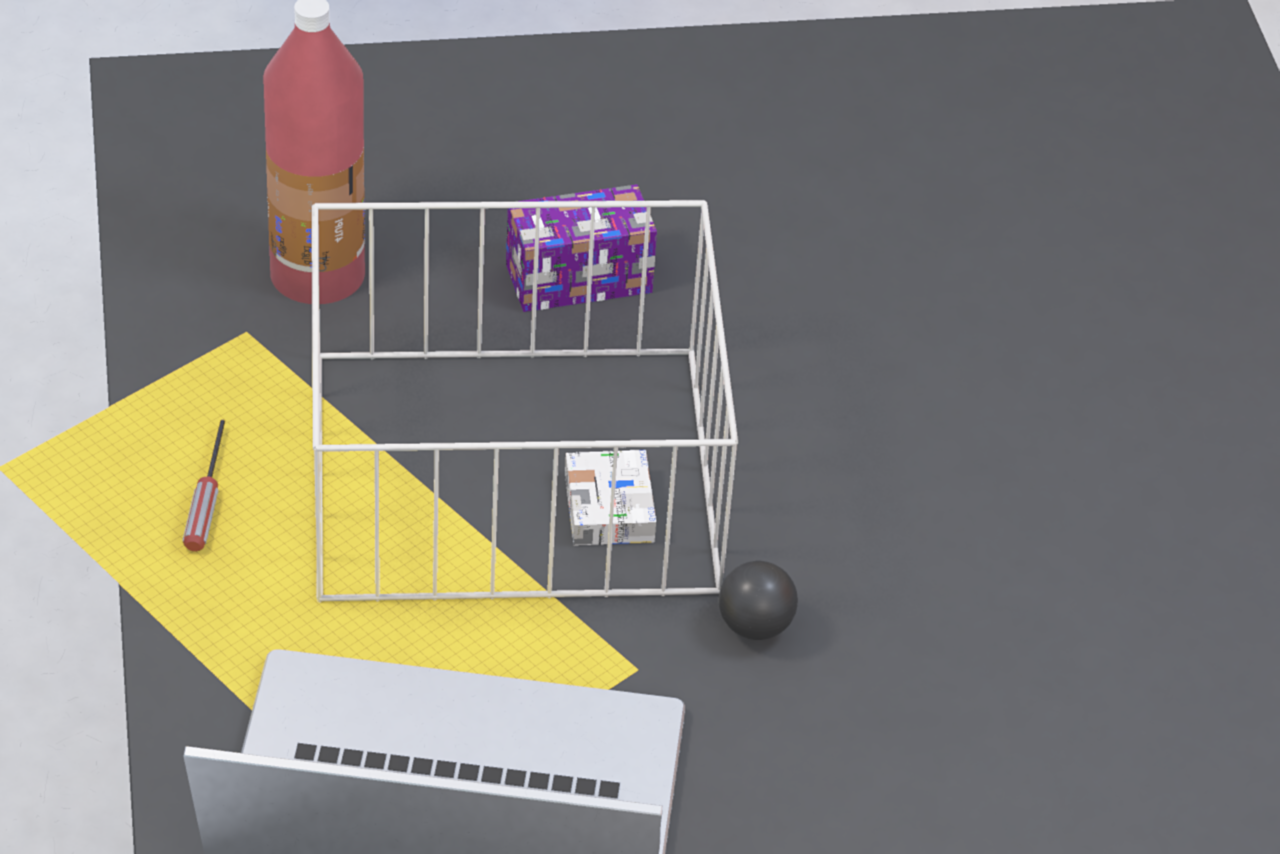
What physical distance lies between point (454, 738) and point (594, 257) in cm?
55.4

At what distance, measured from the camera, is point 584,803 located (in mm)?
2423

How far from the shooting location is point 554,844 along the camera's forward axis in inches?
97.88

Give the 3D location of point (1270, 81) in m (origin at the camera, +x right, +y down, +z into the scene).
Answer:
(0.641, -0.351, 3.410)

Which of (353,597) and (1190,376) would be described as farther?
(1190,376)

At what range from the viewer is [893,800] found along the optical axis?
272.0 cm

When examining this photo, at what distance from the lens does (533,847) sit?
2.496 meters

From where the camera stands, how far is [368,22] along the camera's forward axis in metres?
4.451

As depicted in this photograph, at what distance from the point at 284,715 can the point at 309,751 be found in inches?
1.74

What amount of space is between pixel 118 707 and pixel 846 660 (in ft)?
3.500

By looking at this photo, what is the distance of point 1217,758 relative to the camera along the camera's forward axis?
109.02 inches

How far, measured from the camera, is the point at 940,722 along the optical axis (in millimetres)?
2781

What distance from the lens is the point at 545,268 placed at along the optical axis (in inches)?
121.12

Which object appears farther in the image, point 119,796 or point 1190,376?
point 119,796

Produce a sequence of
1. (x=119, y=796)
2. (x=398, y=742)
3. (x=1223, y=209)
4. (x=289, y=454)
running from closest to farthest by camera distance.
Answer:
(x=398, y=742) < (x=289, y=454) < (x=1223, y=209) < (x=119, y=796)

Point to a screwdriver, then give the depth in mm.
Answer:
(203, 503), 2887 mm

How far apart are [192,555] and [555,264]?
0.450 m

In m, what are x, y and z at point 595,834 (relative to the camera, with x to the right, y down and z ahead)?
(-0.033, 0.299, 2.462)

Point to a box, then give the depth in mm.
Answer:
[573,249], 3069 mm
